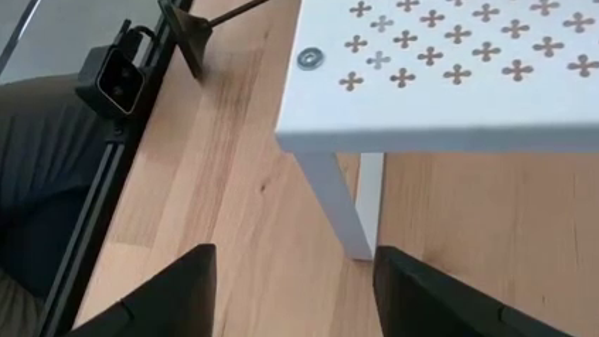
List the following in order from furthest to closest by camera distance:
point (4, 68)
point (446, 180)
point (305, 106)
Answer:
point (4, 68) → point (446, 180) → point (305, 106)

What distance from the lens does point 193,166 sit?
350 millimetres

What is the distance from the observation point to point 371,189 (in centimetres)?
29.8

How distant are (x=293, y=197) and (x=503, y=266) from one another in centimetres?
13.2

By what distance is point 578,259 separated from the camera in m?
0.250

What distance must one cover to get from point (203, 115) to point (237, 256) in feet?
0.422

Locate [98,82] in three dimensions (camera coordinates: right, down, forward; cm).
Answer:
(-15.6, -6.6, 34.5)

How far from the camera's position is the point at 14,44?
6.604 feet

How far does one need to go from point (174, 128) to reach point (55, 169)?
156 millimetres

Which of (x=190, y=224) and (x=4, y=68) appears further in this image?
(x=4, y=68)

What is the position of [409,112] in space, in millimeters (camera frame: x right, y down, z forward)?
(32, -16, 141)

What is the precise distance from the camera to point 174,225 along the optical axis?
0.329 meters

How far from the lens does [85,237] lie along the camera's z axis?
34.0 centimetres

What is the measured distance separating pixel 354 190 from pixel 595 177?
0.133m

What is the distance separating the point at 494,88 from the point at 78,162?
40.6 cm

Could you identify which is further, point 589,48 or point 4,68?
point 4,68

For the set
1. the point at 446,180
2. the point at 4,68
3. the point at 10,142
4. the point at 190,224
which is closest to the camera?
the point at 446,180

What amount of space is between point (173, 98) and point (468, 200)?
0.249 meters

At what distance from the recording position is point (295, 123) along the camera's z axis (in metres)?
0.150

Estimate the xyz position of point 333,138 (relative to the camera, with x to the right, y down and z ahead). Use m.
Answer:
(0.010, -0.010, 0.148)

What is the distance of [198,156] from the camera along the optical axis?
1.157 ft

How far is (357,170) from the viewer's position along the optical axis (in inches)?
12.14

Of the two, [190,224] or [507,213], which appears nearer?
[507,213]
